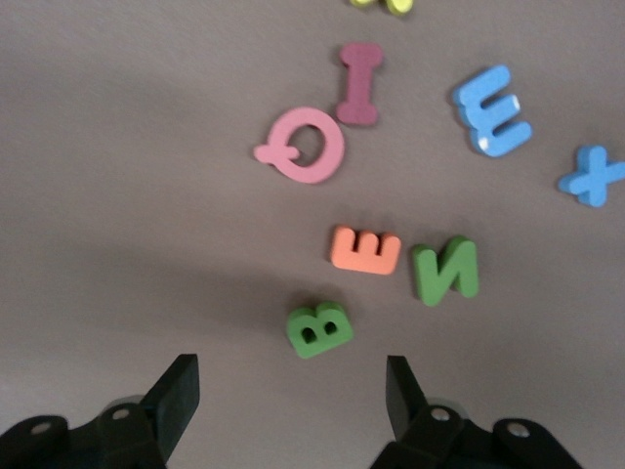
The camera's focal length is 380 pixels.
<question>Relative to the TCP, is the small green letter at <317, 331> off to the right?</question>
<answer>Yep</answer>
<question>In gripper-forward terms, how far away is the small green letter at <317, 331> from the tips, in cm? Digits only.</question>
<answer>3.2</answer>
